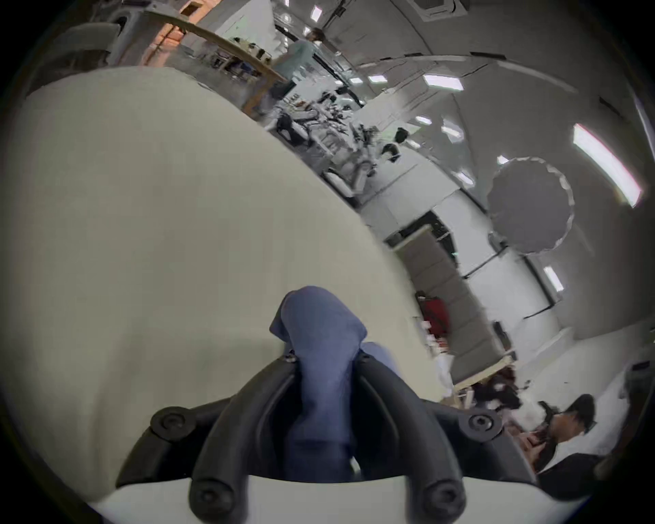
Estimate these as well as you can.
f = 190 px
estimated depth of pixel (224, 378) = 5.9 inches.
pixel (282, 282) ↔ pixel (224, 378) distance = 7.1 inches.
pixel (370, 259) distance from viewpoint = 35.5 inches.
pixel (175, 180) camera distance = 8.8 inches.
